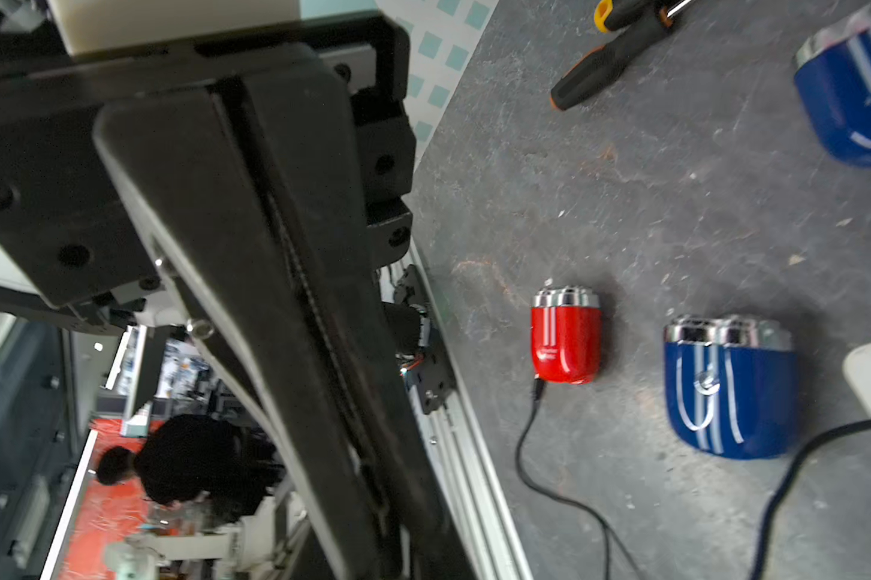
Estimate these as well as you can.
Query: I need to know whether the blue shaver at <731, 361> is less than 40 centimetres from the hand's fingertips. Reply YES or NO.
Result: YES
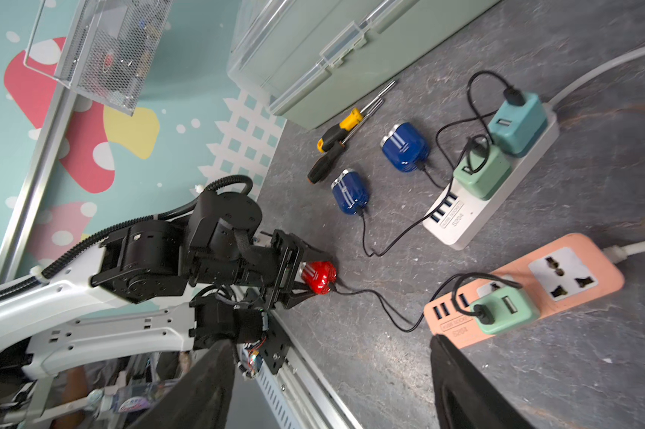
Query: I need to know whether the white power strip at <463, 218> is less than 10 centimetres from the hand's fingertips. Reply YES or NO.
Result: NO
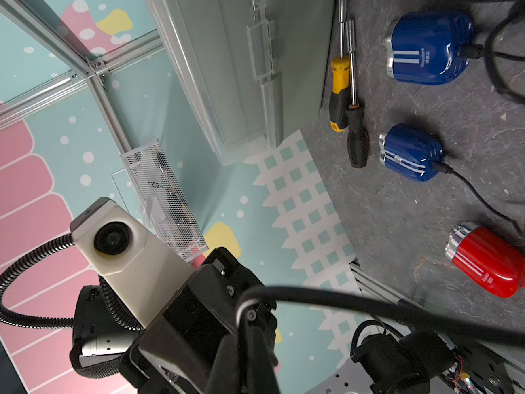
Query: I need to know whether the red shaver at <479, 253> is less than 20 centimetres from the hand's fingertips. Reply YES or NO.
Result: NO
